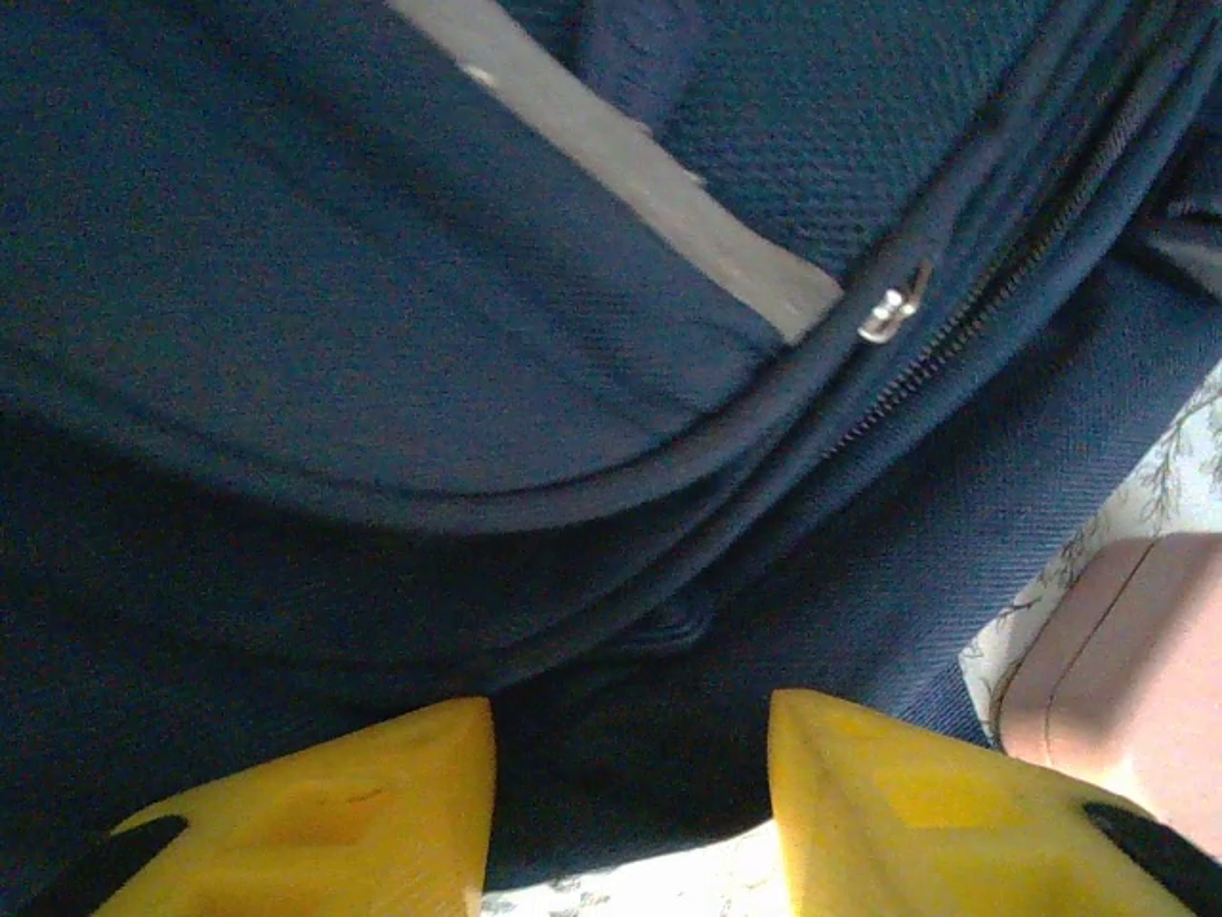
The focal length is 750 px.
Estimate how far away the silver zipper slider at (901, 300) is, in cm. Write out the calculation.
True span ≈ 1.2 cm
Endpoints: (868, 340), (930, 268)
Apparent span = sqrt((930 - 868)^2 + (340 - 268)^2) = 95 px
Depth = focal length * true span / apparent span = 750 * 1.2 / 95 = 9.5 cm
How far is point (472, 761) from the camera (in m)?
0.08
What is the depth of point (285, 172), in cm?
7.5
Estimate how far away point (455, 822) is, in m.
0.08
